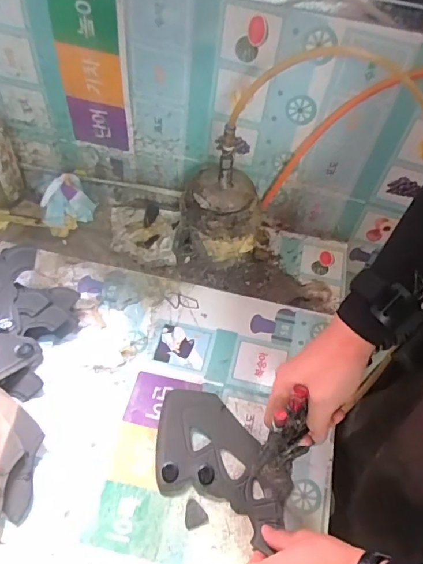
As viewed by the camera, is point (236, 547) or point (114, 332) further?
point (114, 332)

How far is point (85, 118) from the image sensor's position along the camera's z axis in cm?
72.1

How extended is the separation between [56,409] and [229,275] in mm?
311

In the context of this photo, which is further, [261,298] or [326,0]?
[261,298]

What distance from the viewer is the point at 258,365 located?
0.608 metres

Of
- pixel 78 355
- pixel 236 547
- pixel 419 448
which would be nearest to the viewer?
pixel 419 448

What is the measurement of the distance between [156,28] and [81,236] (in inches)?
12.24

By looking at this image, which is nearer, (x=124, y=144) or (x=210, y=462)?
(x=210, y=462)

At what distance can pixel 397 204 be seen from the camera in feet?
2.311

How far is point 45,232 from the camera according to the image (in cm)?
74.2

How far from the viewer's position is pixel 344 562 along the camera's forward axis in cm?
35.8

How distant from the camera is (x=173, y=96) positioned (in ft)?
2.165

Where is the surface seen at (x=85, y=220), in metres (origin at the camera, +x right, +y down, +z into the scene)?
(-0.203, -0.092, 0.758)

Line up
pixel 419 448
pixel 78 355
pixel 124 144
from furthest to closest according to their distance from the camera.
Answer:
pixel 124 144 → pixel 78 355 → pixel 419 448

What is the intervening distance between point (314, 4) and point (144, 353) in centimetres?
45.8

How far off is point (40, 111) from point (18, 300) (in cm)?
30.1

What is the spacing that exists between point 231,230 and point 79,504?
394mm

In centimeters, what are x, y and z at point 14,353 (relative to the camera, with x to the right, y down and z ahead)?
(-25.1, 9.5, 57.9)

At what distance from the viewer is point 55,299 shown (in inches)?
24.63

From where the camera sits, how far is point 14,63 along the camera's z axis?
0.686 meters

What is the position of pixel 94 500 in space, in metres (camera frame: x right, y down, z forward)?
(-0.134, 0.252, 0.494)

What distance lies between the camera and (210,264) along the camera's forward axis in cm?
69.8

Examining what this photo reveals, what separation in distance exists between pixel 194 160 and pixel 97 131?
15.5cm
